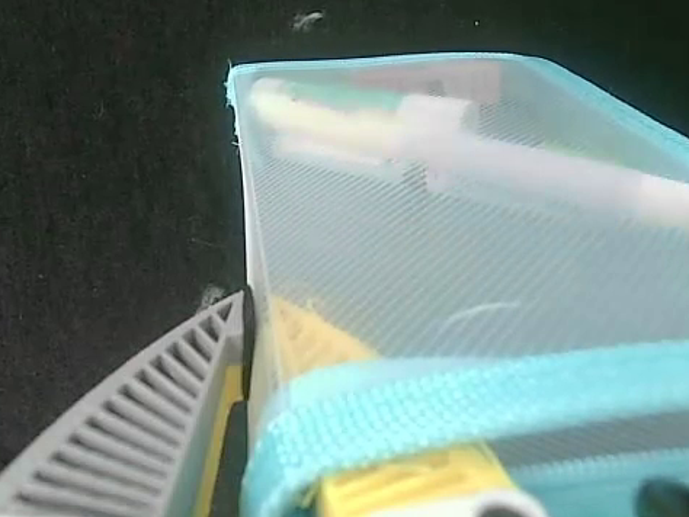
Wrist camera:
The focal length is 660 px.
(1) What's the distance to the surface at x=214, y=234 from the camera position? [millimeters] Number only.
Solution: 280
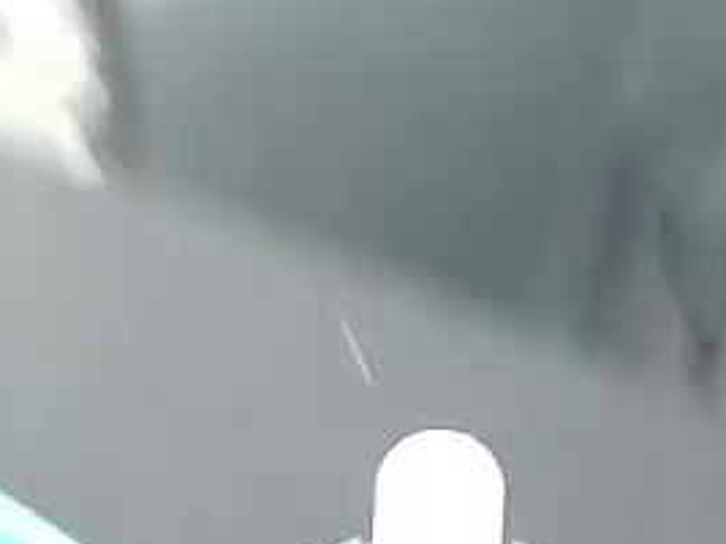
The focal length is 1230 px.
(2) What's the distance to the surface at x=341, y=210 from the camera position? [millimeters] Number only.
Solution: 834
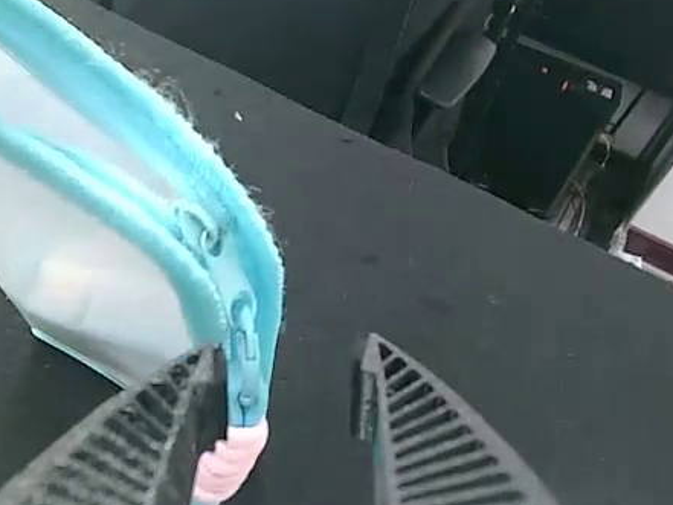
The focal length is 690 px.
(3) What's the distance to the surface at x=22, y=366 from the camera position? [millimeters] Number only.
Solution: 296
